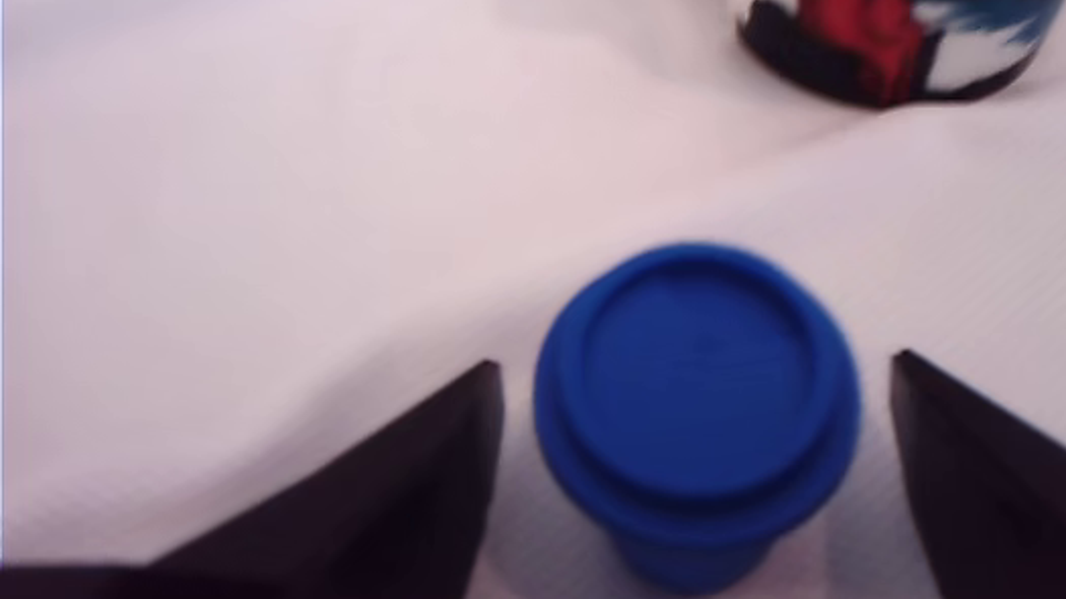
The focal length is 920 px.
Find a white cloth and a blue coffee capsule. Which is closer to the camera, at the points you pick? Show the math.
White cloth: at (303, 193), depth ≈ 16.7 cm
Blue coffee capsule: at (695, 401), depth ≈ 10.1 cm
Compare the depths: 10.1 < 16.7
Closer: blue coffee capsule
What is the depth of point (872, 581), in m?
0.12
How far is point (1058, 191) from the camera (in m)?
0.17
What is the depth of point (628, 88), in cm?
18.5
